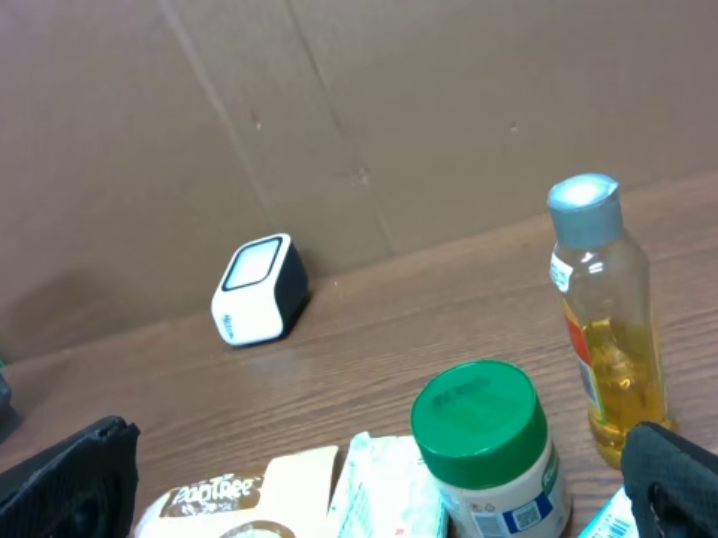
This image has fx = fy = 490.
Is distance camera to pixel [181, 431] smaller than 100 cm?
yep

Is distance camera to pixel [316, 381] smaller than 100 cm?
yep

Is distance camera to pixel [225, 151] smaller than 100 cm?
yep

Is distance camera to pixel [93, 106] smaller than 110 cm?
yep

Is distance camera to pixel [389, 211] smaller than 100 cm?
yep

